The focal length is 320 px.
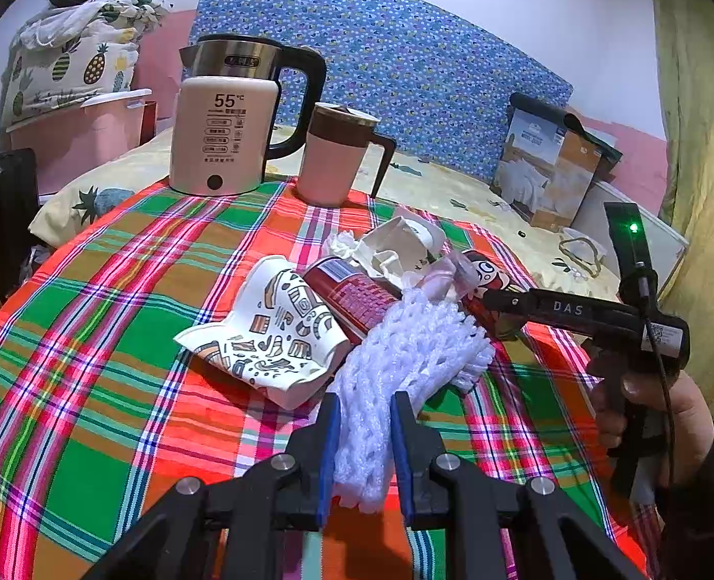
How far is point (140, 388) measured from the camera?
138mm

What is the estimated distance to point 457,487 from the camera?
60 millimetres

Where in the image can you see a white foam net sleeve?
(409, 347)

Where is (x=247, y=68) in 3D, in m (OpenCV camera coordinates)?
(-0.136, -0.279, 0.304)

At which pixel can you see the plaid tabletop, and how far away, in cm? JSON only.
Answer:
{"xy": [113, 378], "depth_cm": 13.5}

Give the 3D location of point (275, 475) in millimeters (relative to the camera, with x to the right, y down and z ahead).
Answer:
(-20, 45, 66)

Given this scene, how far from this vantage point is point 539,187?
1184mm

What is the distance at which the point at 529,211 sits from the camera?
1.26m

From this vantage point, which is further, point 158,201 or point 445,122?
point 445,122

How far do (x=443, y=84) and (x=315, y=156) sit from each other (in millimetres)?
1279

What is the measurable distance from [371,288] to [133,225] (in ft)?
0.85

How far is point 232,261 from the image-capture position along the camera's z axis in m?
0.26

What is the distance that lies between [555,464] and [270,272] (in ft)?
0.78

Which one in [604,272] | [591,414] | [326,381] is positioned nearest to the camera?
[326,381]

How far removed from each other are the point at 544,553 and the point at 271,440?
0.443ft

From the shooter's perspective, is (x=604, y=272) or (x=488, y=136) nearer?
(x=604, y=272)

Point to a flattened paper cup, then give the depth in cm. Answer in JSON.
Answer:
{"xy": [271, 332], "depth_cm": 17.5}

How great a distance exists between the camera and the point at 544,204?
1.21m

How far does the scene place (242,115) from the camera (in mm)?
327

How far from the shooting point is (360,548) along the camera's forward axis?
106mm
